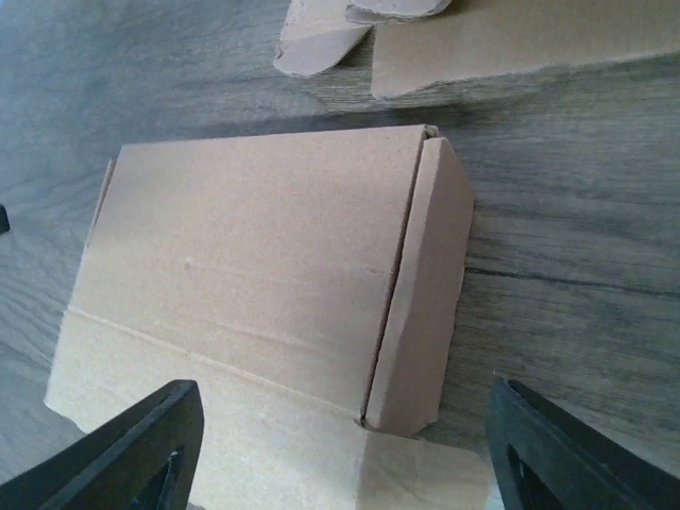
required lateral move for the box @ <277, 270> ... left
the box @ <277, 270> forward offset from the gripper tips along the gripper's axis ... 5.5 centimeters
